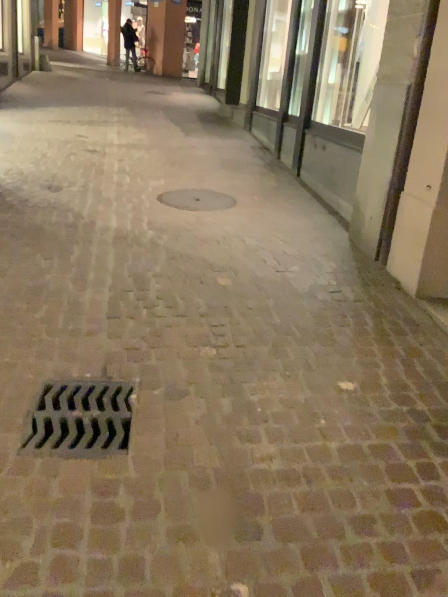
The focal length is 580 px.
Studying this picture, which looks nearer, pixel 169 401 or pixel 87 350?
pixel 169 401

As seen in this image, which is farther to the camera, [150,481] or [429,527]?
[150,481]

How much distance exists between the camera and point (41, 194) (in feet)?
15.8

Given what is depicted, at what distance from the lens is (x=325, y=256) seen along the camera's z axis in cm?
398

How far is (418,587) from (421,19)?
312 centimetres

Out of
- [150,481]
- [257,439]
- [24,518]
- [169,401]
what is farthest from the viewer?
[169,401]

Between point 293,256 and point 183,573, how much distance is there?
264 centimetres

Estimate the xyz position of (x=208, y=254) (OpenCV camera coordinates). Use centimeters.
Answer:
(-10, -29, 387)

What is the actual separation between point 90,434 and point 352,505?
0.94 metres

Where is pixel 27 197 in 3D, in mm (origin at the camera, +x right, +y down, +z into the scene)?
(-1574, -816, 4720)

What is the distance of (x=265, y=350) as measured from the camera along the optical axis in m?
2.76

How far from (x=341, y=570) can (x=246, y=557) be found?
26 cm

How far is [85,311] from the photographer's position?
2998 mm

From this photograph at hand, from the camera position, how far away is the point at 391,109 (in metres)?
3.86

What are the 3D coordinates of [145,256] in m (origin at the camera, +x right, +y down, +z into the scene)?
(-0.50, -0.27, 3.75)

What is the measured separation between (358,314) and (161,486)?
1.67 metres

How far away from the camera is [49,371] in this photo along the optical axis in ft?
8.14

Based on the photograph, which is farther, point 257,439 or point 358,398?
point 358,398

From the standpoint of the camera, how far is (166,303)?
3154 mm

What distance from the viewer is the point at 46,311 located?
2.95 m

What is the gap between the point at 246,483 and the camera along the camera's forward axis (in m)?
1.90

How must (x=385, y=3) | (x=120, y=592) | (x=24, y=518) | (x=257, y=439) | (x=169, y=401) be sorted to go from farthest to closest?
(x=385, y=3)
(x=169, y=401)
(x=257, y=439)
(x=24, y=518)
(x=120, y=592)

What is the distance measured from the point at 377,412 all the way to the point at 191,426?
29.1 inches
